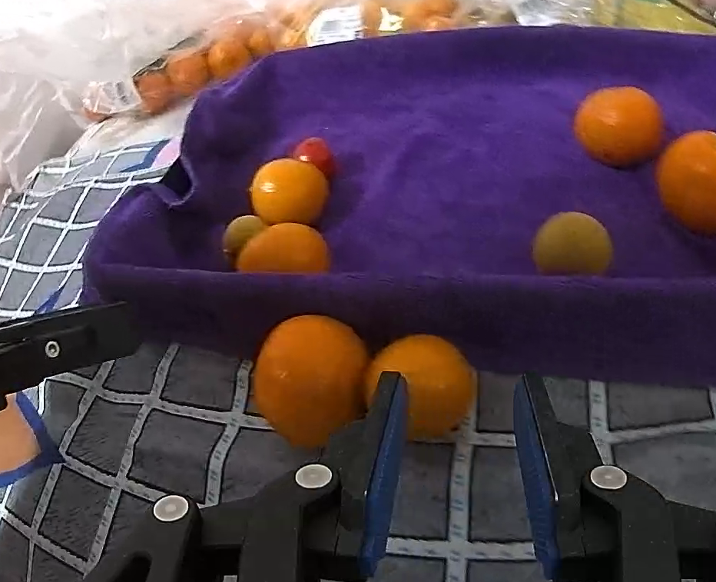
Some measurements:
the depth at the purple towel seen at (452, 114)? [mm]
252
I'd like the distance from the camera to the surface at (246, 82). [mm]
288
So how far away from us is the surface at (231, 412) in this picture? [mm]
172
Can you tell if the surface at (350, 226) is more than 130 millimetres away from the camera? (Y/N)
Y
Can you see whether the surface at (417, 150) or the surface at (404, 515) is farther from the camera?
surface at (417, 150)
